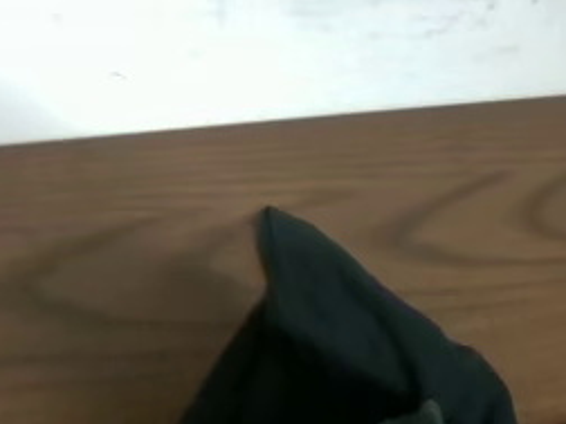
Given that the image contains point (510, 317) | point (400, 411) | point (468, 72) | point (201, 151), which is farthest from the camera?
point (468, 72)

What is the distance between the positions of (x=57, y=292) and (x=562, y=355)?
0.265 meters

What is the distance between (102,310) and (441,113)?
25.6 centimetres

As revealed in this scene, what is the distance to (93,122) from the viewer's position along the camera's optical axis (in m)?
0.453

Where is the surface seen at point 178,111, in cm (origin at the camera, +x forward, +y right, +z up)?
(46.0, -5.9, 6.0)

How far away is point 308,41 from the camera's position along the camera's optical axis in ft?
1.444

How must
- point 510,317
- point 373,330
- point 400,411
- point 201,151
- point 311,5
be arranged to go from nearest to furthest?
point 400,411 → point 373,330 → point 510,317 → point 311,5 → point 201,151

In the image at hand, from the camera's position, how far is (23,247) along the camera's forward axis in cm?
40.6

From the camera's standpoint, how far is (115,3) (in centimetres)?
39.8

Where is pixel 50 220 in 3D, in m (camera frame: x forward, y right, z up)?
(0.418, -0.120, -0.006)

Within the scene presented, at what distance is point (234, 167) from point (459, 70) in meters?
0.164

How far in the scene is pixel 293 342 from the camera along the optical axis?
37.0 centimetres

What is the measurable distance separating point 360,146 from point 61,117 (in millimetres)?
173

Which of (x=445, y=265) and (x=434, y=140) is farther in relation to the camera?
(x=434, y=140)

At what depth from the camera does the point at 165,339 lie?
0.375 metres

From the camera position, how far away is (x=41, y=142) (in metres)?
0.454

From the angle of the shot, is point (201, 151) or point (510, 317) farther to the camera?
point (201, 151)

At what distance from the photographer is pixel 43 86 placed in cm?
42.8

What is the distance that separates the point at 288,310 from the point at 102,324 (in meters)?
0.090

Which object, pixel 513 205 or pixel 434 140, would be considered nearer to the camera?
pixel 513 205

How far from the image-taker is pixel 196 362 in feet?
1.205

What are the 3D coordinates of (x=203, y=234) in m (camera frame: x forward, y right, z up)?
(0.418, -0.041, -0.013)

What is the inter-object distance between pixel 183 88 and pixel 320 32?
86mm
